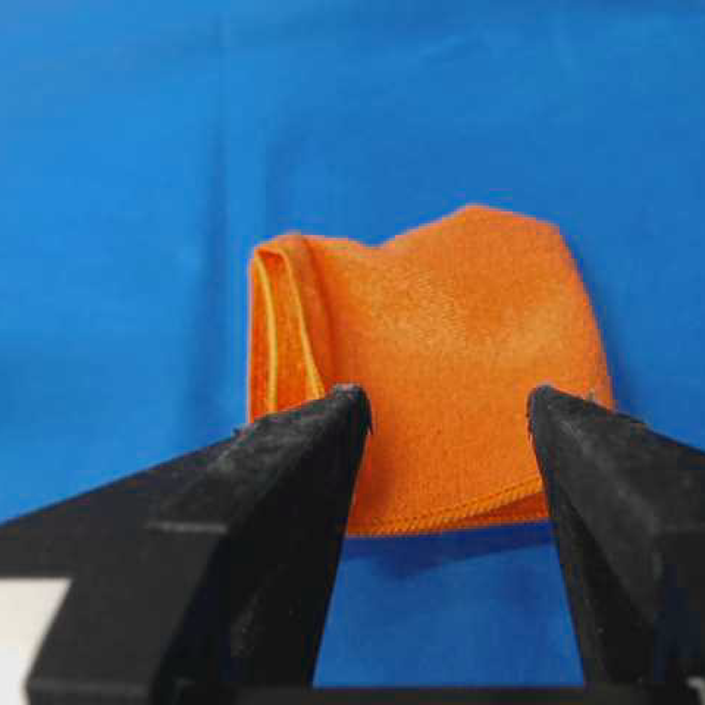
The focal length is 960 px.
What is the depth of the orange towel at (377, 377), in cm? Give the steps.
Actual size ≈ 14.0 cm
Edge pixels: (250, 394), (601, 349)
Size in pixels = √((601 − 250)² + (394 − 349)²) = 354 px
Distance = focal length × actual size ÷ size in pixels = 960 × 14.0 ÷ 354 = 38.0 cm
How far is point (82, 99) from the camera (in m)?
0.519
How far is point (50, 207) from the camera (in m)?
0.468
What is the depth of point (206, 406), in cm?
39.1
